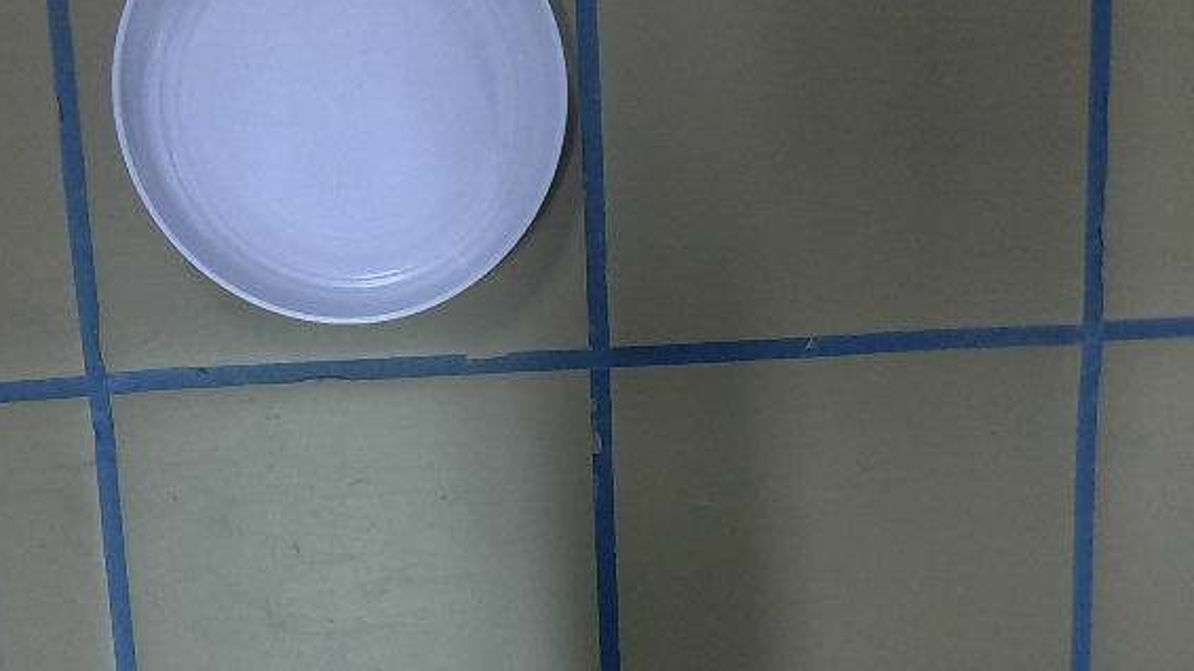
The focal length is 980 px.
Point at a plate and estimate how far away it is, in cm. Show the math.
Position in the image: (338, 98)
Edges: (117, 125), (564, 125)
Size in the image = 564 - 117 = 447 px
True size: about 19.8 cm
Distance = focal length * true size / size in the image = 980 * 19.8 / 447 = 43.4 cm
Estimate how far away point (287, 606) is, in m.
0.486
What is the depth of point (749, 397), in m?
0.477
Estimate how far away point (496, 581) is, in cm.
48.6
